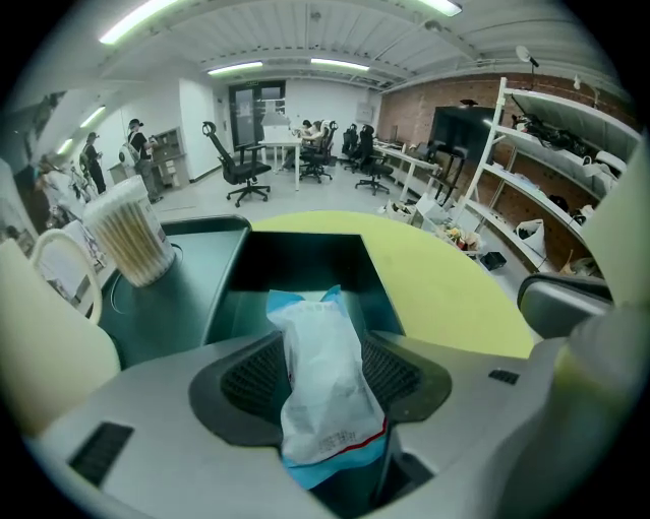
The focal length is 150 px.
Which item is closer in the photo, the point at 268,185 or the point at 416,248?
the point at 416,248

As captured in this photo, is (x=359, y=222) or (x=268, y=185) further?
(x=268, y=185)

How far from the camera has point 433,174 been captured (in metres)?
2.18

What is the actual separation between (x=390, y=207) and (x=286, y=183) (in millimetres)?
1964

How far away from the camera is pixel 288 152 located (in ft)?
11.13

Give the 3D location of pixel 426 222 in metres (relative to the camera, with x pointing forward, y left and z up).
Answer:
(1.516, -1.125, 0.403)

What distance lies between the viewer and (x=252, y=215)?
1.82m

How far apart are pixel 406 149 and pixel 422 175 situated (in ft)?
2.46

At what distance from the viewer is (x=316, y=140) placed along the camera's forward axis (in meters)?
3.06

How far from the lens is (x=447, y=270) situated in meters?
0.23

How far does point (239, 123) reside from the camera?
13.112 ft

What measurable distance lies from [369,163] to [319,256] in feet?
10.12

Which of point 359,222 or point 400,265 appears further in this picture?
point 359,222

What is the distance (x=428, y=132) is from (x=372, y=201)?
2150 mm

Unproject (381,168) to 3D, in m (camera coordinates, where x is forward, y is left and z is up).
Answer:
(2.489, -1.041, 1.666)

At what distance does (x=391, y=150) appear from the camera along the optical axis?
9.342ft

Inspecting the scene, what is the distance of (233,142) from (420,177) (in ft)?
20.32

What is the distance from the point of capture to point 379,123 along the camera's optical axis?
13.276 feet

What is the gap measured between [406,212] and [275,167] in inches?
120.15

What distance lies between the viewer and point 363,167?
8.545ft

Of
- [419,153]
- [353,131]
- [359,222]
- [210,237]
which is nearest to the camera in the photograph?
[210,237]

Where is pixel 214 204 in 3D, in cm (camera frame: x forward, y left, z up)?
(203.9, 173.3, 86.0)

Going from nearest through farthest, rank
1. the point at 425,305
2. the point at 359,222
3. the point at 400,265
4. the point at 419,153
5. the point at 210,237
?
the point at 210,237
the point at 425,305
the point at 400,265
the point at 359,222
the point at 419,153
